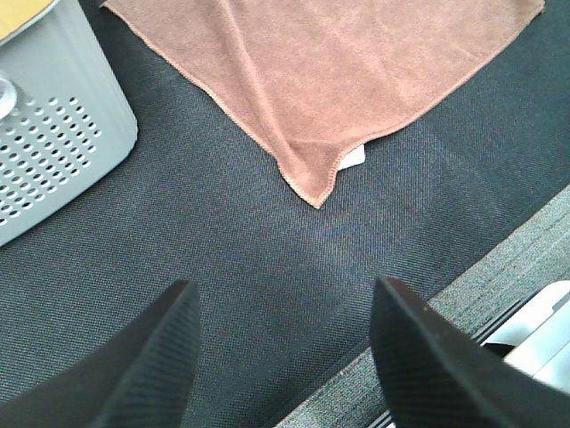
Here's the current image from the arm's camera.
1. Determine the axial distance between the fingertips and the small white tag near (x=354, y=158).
25.9 centimeters
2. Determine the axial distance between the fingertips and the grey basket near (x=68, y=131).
20.5 centimeters
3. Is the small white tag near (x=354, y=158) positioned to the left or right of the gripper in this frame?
right
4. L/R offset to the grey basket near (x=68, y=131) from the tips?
left by 14.7 centimeters
